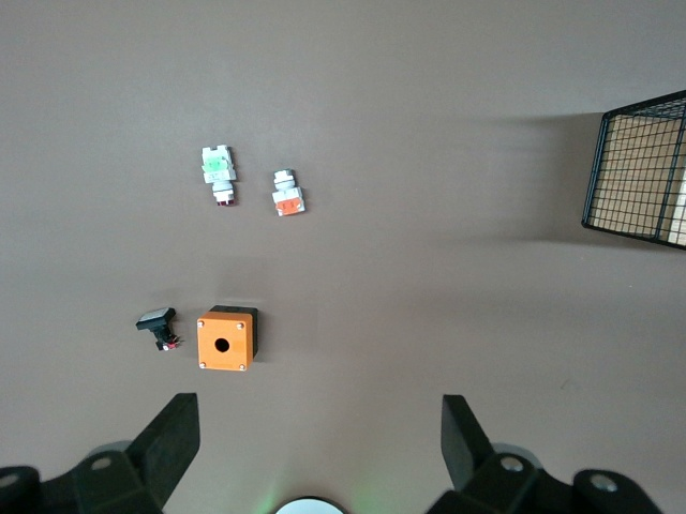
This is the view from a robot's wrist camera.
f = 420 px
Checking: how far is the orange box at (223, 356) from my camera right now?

602 millimeters.

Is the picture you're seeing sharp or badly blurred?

Fairly sharp

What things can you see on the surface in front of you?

I can see an orange and black box with a round hole, two small whitish parts with green and orange markings, a small black part, and a black wire mesh basket.

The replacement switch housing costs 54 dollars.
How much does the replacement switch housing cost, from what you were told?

54 dollars

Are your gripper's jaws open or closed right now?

They are open, with a wide gap between them.

